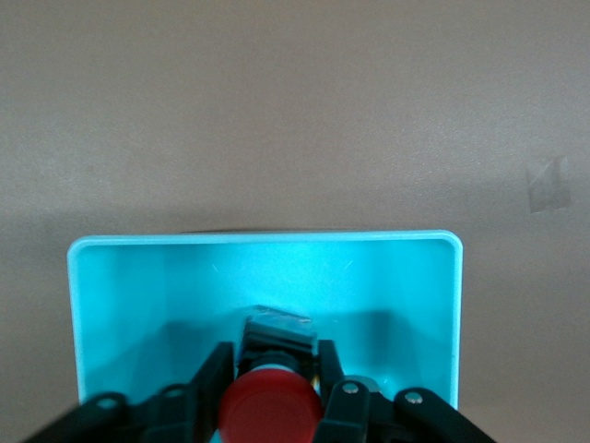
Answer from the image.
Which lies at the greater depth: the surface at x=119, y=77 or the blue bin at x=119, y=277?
the surface at x=119, y=77
